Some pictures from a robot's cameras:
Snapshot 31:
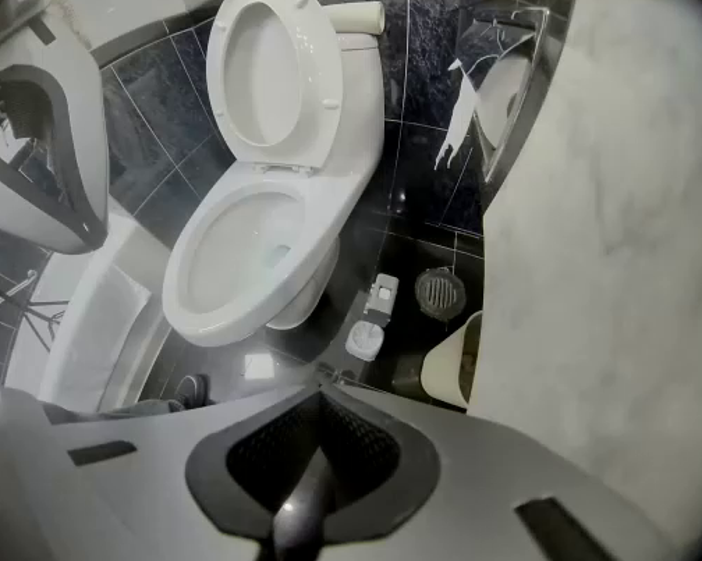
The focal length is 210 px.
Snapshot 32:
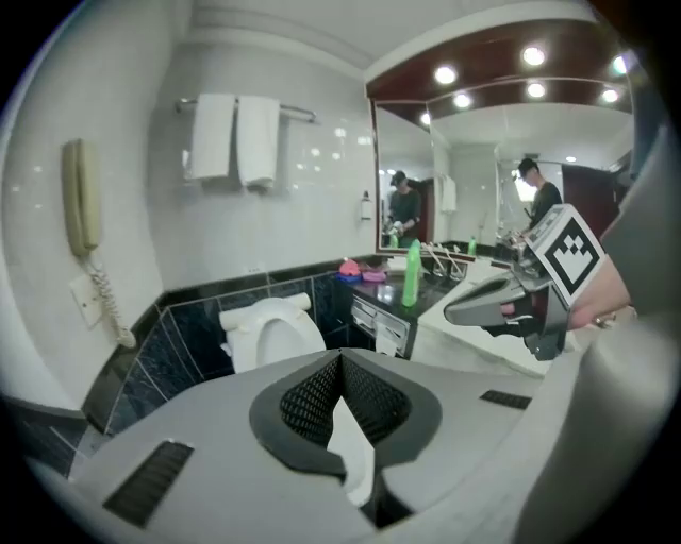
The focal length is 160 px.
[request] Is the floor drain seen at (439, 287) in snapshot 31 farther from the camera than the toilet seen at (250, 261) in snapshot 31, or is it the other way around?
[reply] floor drain
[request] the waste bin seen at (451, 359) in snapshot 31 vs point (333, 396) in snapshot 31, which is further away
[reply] waste bin seen at (451, 359) in snapshot 31
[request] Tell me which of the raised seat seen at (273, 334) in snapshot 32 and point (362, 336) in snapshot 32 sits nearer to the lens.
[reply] raised seat seen at (273, 334) in snapshot 32
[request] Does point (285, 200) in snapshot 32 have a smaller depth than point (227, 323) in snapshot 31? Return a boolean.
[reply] False
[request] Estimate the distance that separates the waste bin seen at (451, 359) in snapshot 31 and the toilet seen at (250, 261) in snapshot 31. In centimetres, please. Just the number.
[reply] 55.5
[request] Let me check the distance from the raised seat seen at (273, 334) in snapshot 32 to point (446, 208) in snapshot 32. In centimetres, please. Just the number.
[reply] 199.5
